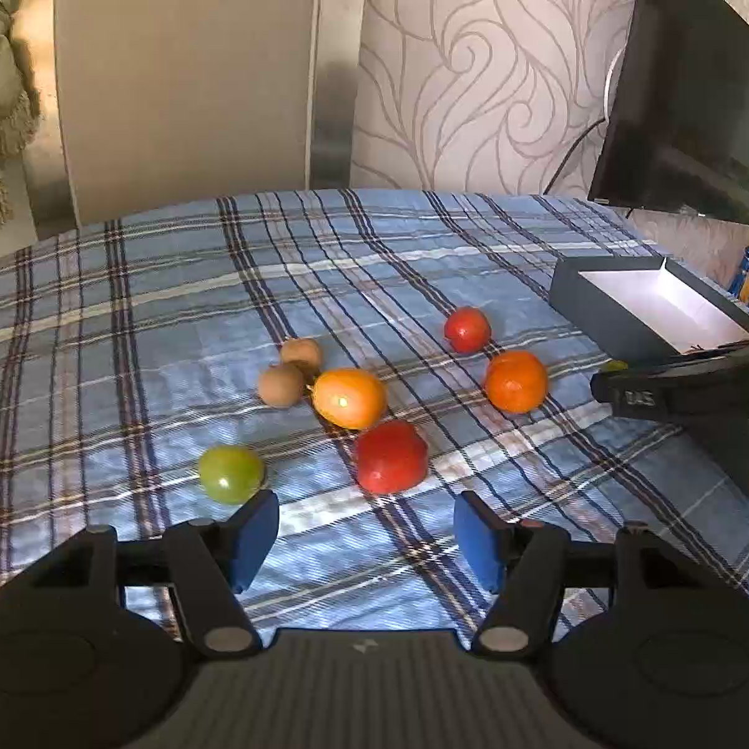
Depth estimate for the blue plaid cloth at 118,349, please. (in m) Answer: 0.280
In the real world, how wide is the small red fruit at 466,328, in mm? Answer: 31
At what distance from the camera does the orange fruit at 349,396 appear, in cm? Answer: 23.5
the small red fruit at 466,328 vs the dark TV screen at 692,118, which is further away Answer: dark TV screen
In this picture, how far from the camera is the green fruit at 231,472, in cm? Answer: 19.6
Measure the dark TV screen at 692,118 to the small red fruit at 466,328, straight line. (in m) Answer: 0.870
